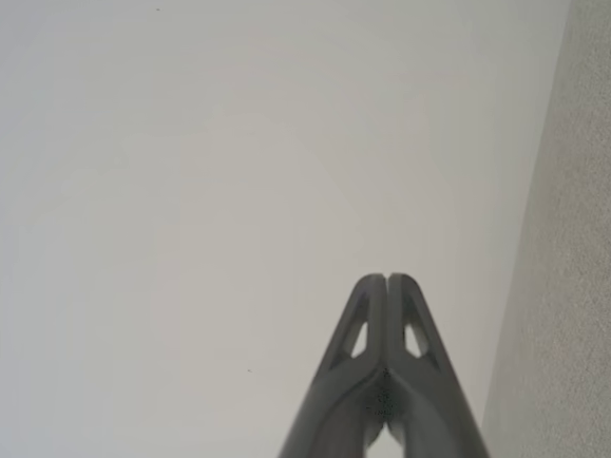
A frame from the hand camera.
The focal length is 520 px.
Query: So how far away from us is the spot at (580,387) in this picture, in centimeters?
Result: About 27.5 cm
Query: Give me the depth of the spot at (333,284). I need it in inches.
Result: About 27.8 in
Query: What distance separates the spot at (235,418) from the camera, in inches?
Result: About 32.8 in
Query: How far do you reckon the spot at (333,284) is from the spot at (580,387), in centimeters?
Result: About 44.5 cm
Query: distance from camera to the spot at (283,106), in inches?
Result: About 23.8 in
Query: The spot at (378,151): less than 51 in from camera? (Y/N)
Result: Y
